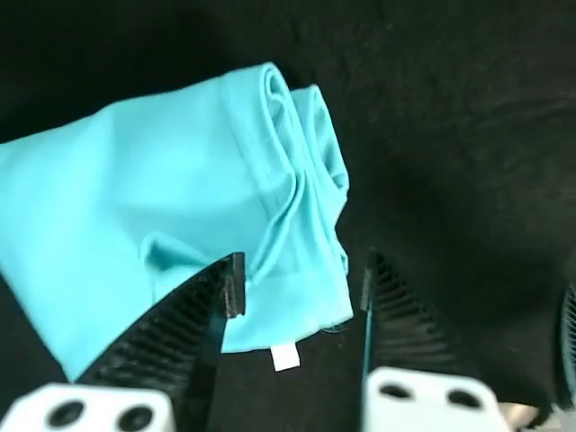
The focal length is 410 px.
[request] Find the depth of the spot at pixel (543, 216). Give it in millimetres. Use a full sentence.
[reply] The distance between the lens and the spot at pixel (543, 216) is 206 millimetres.
[request] How far does the camera sit from the spot at pixel (471, 305)? Give it in millimetres. Use a full sentence.
[reply] The estimated depth of the spot at pixel (471, 305) from the camera is 223 millimetres.
[request] What depth would a depth sensor at the camera report for the spot at pixel (520, 68)? Give it in millimetres. Use a full sentence.
[reply] Along the camera's viewing axis, the spot at pixel (520, 68) is 183 millimetres out.
[request] Tell me how far into the scene the spot at pixel (525, 364) sits, measured from the camera. Give it in millimetres. Use a full sentence.
[reply] Along the camera's viewing axis, the spot at pixel (525, 364) is 239 millimetres out.
[request] How far back from the lens is the spot at pixel (561, 177)? Give it in millimetres. Use a full sentence.
[reply] As far as I can tell, the spot at pixel (561, 177) is 200 millimetres from the camera.
[request] What is the distance between the camera and the spot at pixel (418, 229)? Give it in millimetres. Use a full sentence.
[reply] In camera coordinates, the spot at pixel (418, 229) has a depth of 206 millimetres.
